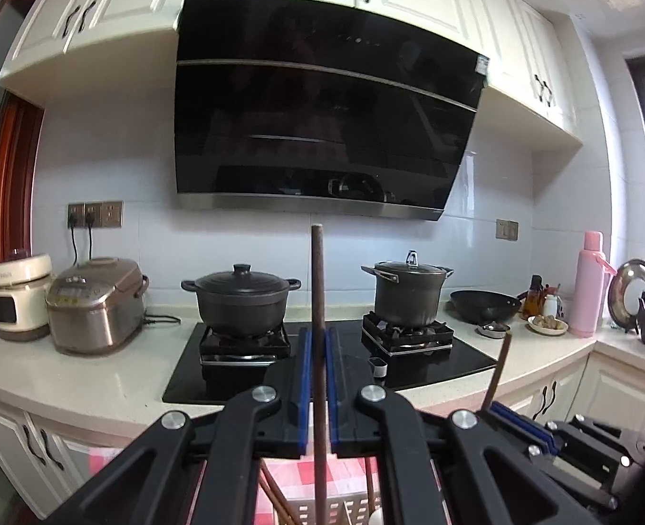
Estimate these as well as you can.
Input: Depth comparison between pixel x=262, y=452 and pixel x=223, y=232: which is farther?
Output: pixel x=223, y=232
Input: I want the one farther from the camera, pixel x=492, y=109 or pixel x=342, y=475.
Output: pixel x=492, y=109
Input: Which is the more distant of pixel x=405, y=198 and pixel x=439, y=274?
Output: pixel x=405, y=198
